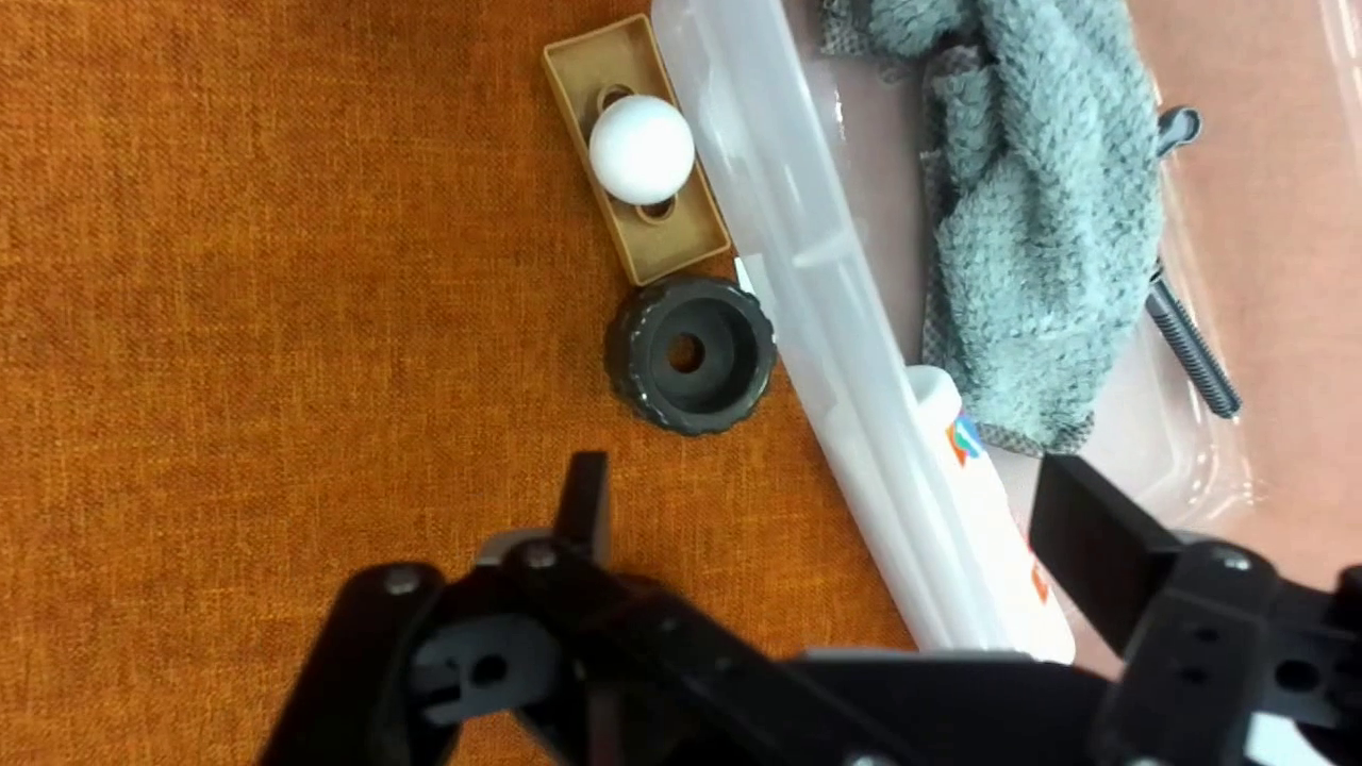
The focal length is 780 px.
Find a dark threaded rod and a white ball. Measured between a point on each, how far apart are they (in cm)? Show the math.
Dark threaded rod: pixel (1192, 345), depth ≈ 35.4 cm
White ball: pixel (642, 150), depth ≈ 26.2 cm
Offset across the image ≈ 25.2 cm
Depth offset = 35.4 - 26.2 = 9.2 cm
Straight-line distance = √(offset across the image² + depth offset²) = √(25.2² + 9.2²) = 26.8 cm
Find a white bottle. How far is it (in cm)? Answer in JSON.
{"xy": [994, 522], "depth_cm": 27.8}
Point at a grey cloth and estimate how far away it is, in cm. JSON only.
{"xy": [1048, 225], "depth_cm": 29.4}
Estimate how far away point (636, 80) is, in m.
0.29
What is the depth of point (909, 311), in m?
0.34
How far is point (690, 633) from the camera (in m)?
0.09
